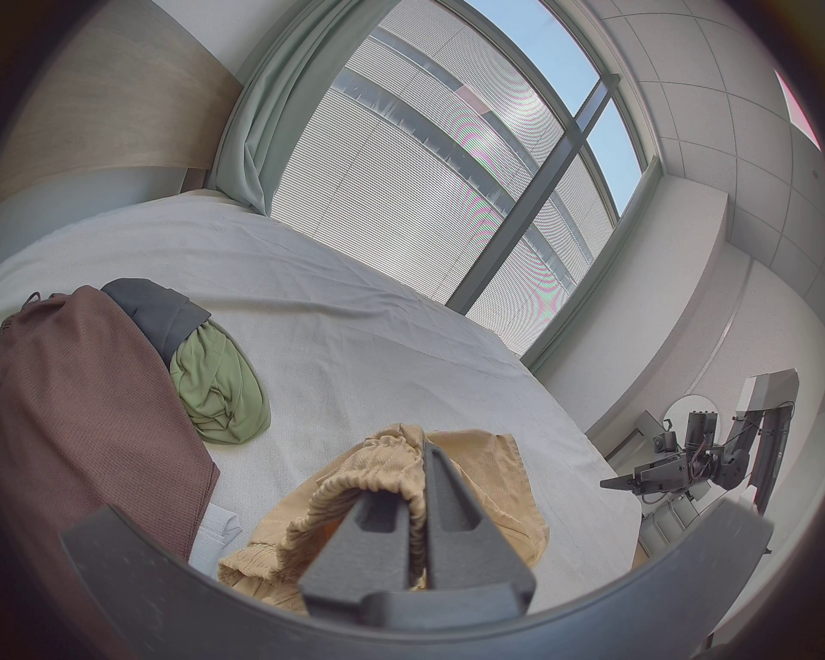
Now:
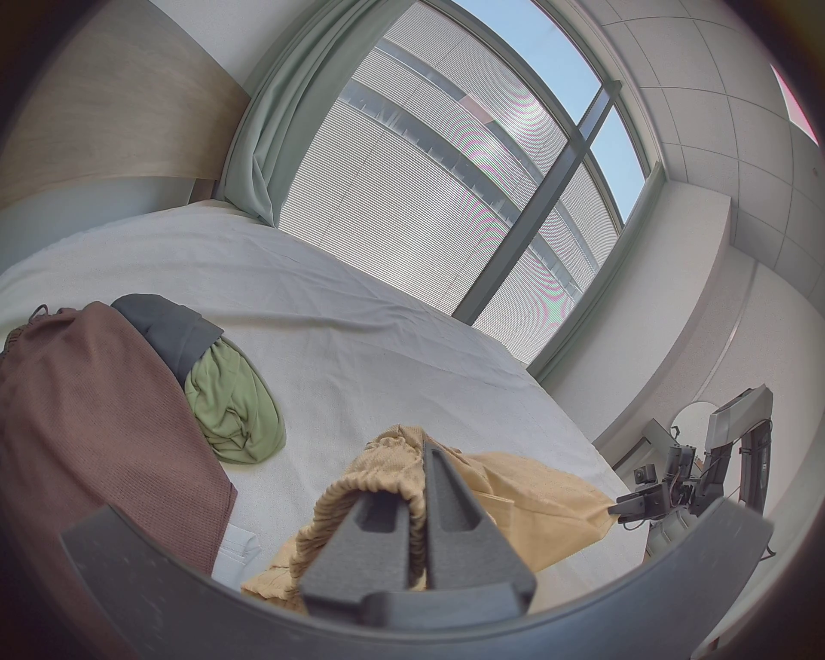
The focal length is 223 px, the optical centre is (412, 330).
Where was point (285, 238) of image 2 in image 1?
[277, 227]
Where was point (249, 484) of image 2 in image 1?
[231, 463]
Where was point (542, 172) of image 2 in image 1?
[538, 163]
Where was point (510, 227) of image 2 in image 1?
[504, 218]
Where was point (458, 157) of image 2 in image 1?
[454, 147]
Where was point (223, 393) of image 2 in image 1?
[208, 373]
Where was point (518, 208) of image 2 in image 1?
[513, 199]
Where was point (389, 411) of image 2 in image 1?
[377, 395]
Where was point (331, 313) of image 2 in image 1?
[321, 299]
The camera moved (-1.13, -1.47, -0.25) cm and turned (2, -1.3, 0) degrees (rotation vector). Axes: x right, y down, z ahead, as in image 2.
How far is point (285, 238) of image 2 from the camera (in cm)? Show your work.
In image 1: (277, 227)
Lens distortion: too large to triangulate
Depth ≈ 80.7 cm
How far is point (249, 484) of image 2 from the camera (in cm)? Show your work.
In image 1: (231, 463)
Lens distortion: too large to triangulate
Depth ≈ 15.3 cm
